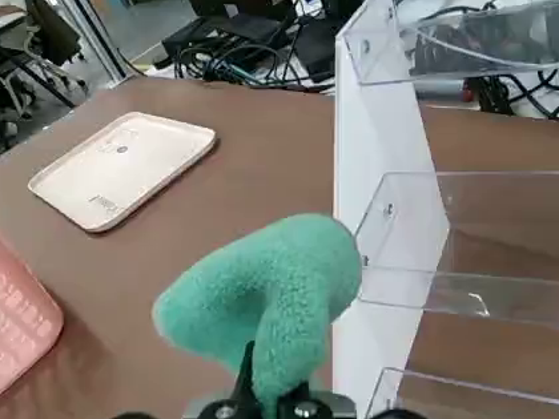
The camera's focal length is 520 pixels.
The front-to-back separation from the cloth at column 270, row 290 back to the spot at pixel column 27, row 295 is 35.4 cm.
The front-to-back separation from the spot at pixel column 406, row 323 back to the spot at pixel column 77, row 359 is 14.2 cm.
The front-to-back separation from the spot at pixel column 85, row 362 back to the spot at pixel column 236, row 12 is 53.7 cm.
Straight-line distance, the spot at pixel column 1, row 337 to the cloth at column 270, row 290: 43.1 cm.
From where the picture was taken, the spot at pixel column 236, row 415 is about 11.1 cm away.
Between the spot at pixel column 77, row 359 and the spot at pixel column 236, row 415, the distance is 43.9 cm.
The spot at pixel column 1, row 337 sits 48.4 cm from the camera.
